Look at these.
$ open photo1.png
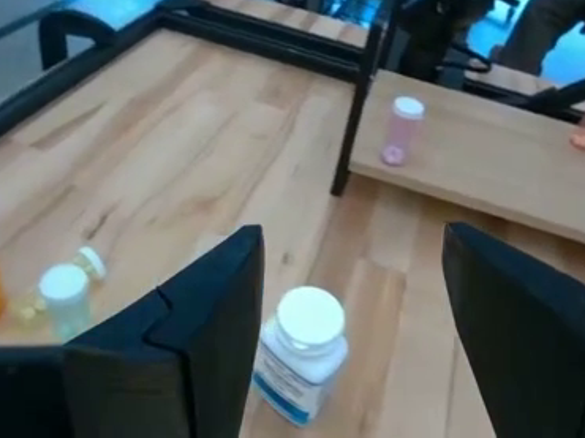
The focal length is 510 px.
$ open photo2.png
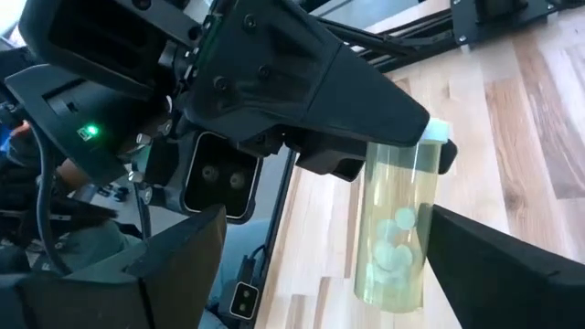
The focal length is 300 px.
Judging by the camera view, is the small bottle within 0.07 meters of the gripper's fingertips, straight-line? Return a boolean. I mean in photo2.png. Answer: True
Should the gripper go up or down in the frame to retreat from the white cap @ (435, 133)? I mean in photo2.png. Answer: Down
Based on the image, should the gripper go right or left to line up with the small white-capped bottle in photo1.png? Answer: Left
